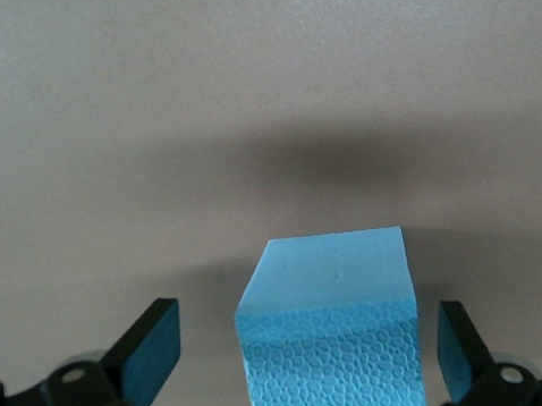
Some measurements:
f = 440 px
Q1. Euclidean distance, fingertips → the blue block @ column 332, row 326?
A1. 3.7 cm

